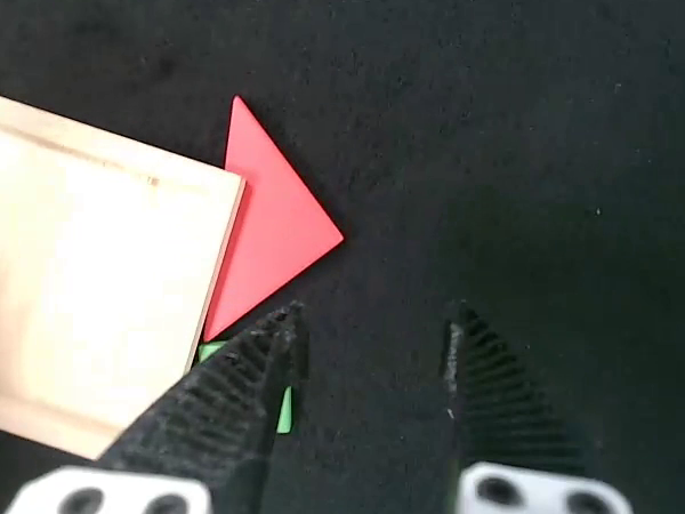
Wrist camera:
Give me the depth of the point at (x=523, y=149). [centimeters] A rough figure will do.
21 cm

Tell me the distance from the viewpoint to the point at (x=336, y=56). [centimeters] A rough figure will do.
20 cm

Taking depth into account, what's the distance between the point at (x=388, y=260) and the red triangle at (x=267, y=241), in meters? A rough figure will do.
0.05 m

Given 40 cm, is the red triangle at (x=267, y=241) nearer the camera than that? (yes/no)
yes

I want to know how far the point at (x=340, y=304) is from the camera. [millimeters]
209 mm

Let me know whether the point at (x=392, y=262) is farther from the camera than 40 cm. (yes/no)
no

